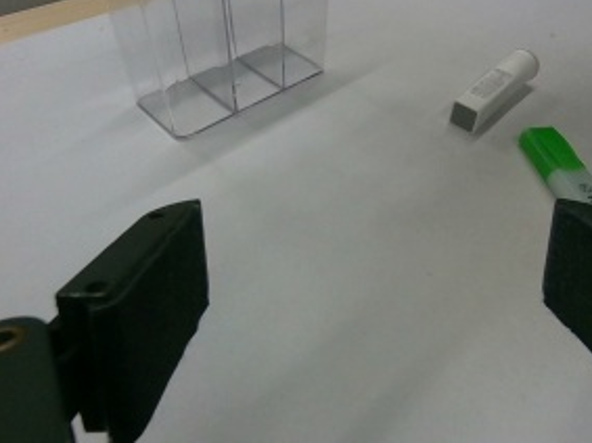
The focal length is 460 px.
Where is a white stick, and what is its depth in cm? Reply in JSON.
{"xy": [492, 88], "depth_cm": 30.6}
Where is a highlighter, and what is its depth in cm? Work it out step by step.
Position in the image: (570, 174)
Endpoints: (547, 188), (582, 161)
Size in pixels = √((582 - 547)² + (188 - 161)²) = 44 px
Physical size ≈ 2.7 cm
Depth = focal length · physical size / size in pixels = 460 · 2.7 / 44 = 28.2 cm
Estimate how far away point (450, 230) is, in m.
0.245
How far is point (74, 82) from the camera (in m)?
0.319
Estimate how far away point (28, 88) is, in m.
0.311
